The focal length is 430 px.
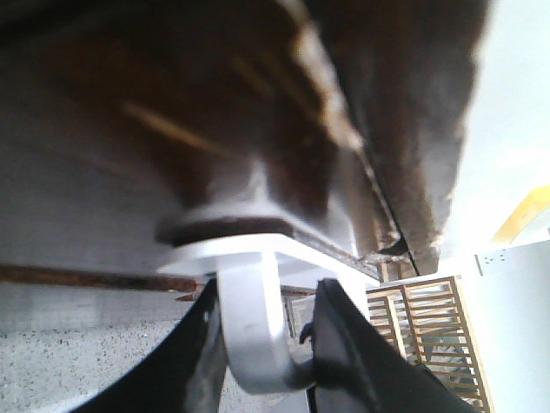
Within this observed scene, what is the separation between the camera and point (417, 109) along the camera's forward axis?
0.06 metres

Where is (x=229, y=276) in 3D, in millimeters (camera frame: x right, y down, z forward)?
(-10, 16, 99)

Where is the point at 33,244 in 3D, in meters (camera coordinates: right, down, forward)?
(-0.040, 0.006, 0.072)

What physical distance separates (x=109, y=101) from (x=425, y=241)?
14.0 centimetres

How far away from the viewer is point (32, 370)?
231 millimetres

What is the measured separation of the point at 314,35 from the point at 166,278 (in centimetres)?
9.1

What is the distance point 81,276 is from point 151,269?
1.5 centimetres

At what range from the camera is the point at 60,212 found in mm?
63

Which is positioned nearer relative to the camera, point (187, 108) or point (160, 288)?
point (187, 108)

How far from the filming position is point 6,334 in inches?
8.68

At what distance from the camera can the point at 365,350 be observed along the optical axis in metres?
0.08

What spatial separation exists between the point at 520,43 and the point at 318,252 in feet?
0.26

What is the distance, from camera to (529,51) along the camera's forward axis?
1.97 inches

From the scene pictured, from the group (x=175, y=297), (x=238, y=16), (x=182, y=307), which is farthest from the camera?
(x=182, y=307)

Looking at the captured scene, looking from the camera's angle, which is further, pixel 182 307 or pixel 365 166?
pixel 182 307

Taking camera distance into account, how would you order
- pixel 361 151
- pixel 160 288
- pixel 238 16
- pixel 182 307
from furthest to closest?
pixel 182 307 > pixel 160 288 > pixel 361 151 > pixel 238 16

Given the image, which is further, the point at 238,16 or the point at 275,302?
the point at 275,302

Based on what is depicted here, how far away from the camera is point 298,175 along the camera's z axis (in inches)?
2.69

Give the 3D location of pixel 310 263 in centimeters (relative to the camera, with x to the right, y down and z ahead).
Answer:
(1.0, 1.5, 11.6)

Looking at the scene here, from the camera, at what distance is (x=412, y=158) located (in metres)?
0.07

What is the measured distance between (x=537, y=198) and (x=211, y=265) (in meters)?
0.11

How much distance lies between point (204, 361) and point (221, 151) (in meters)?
0.04

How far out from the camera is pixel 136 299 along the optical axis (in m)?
0.14
